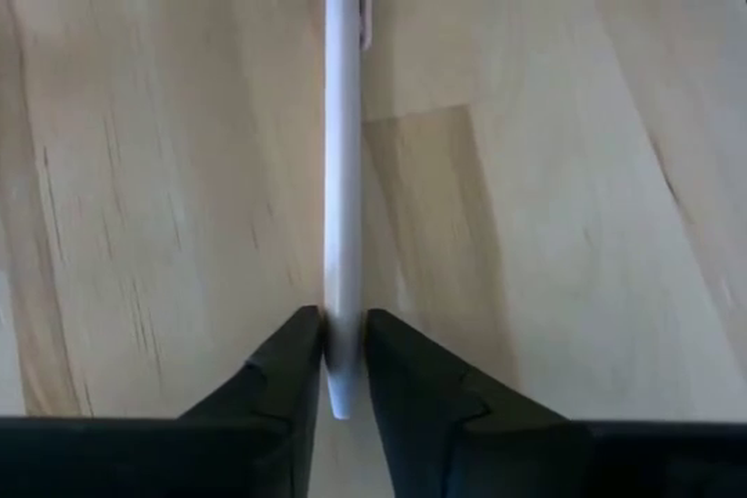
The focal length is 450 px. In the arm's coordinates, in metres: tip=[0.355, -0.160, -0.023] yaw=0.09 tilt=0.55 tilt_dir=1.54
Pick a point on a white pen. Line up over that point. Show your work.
White pen: pixel (343, 208)
Where the gripper would land: (350, 331)
Offset right in the picture ≈ -0.003 m
Offset up in the picture ≈ 0.026 m
Picture right, in the arm's axes = (cos(yaw), sin(yaw)) = (cos(0.09), sin(0.09)) = (0.996, 0.090)
Picture up, in the arm's axes = (-sin(yaw), cos(yaw)) = (-0.090, 0.996)
Move = offset right × picture right + offset up × picture up = -0.003 × (0.996, 0.090) + 0.026 × (-0.090, 0.996) = (-0.005, 0.026) m
Target = tip + move = (0.355, -0.160) + (-0.005, 0.026) = (0.350, -0.134) m
Distance to move = √((-0.005)² + 0.026²) = 0.026 m
Lined up before the move (within 0.02 m)? 0.026 ≥ 0.02, so no
